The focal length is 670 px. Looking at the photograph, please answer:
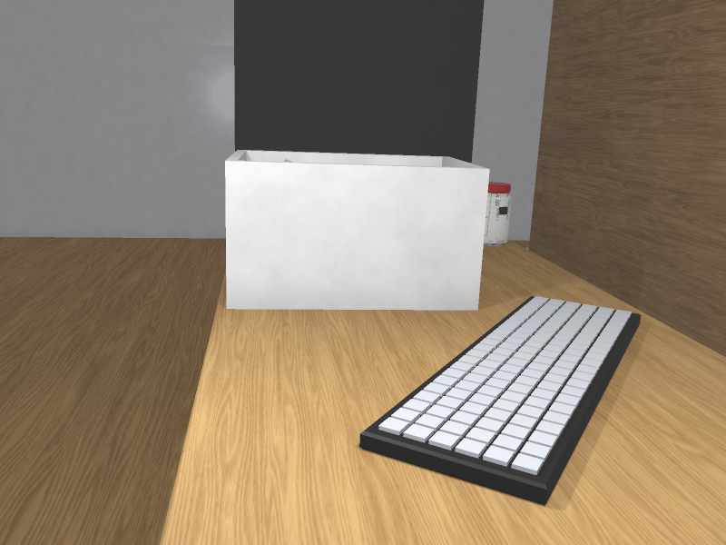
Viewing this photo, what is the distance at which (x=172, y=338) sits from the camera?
2.567 meters

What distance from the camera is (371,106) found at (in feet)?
4.911

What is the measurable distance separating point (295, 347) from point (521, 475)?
0.300 meters

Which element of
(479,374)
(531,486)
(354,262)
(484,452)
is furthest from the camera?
(354,262)

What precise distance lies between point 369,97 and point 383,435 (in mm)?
1149

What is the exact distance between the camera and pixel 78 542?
136.3cm

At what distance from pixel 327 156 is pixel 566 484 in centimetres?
61.0

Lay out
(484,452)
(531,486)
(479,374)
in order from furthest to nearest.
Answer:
(479,374) → (484,452) → (531,486)

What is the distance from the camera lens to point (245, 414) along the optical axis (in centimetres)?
51.2

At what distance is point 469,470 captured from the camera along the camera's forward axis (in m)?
0.427

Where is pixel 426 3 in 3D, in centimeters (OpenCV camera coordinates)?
(14.0, -58.8, 146.1)

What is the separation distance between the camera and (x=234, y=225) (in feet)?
2.472

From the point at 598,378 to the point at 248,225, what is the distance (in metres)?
0.404

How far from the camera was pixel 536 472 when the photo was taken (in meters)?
0.415

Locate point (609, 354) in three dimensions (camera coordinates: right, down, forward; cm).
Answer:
(23.4, 7.8, 63.5)

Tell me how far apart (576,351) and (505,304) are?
21.4cm

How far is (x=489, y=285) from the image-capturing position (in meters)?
0.930

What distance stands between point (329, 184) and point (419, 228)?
116 millimetres

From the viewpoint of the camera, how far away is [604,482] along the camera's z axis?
1.433ft

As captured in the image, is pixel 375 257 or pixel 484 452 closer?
pixel 484 452

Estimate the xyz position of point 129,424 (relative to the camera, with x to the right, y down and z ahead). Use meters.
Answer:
(-0.654, 0.425, 1.869)
